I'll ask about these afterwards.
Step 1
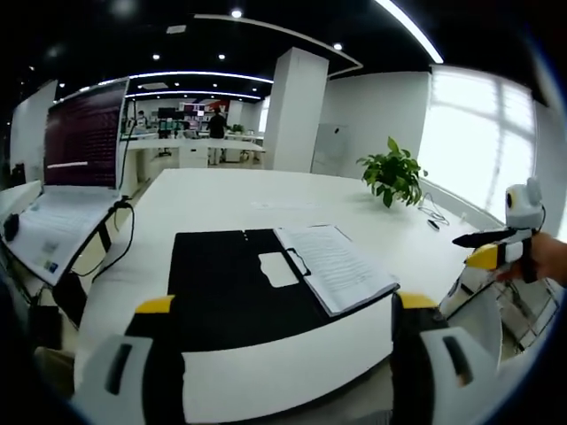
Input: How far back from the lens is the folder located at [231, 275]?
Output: approx. 34.2cm
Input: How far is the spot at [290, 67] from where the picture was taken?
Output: approx. 231.0cm
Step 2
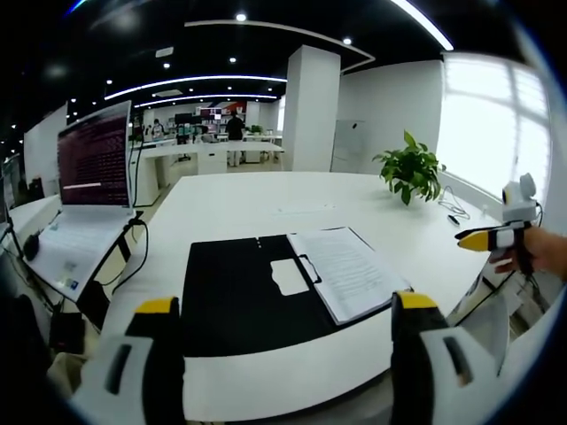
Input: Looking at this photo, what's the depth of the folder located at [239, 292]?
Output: approx. 33.6cm
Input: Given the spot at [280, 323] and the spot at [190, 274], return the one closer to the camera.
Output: the spot at [280, 323]
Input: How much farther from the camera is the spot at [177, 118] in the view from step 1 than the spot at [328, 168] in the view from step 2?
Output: 104.7cm
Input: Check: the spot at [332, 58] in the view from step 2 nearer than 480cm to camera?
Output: yes
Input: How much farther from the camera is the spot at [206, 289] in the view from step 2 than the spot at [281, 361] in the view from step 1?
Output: 13.1cm
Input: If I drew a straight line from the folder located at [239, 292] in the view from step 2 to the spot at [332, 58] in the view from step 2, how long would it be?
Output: approx. 351.2cm
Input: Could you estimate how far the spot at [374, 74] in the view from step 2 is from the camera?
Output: approx. 255.3cm
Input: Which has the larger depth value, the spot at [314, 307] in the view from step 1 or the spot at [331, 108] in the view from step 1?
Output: the spot at [331, 108] in the view from step 1
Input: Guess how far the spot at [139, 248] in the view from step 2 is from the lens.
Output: approx. 40.4cm
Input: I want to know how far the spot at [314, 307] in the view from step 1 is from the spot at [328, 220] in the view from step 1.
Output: approx. 39.1cm
